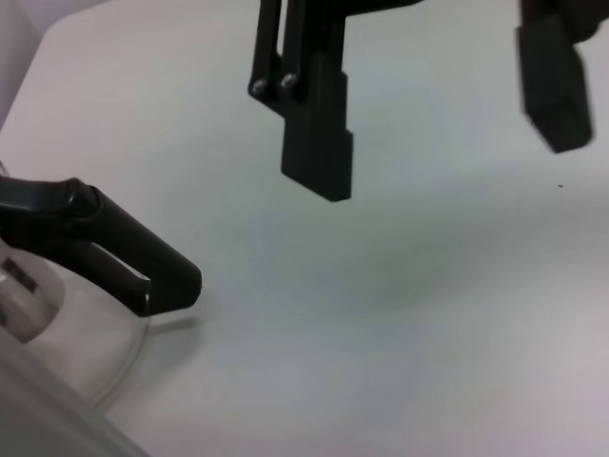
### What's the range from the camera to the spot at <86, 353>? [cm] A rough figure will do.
Approximately 34 cm

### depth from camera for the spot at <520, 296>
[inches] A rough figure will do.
Approximately 11 in

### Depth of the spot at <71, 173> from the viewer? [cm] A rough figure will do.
Approximately 46 cm

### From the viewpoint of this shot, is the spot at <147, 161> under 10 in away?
No

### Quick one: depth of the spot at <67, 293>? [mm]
Approximately 369 mm

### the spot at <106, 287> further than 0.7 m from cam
No

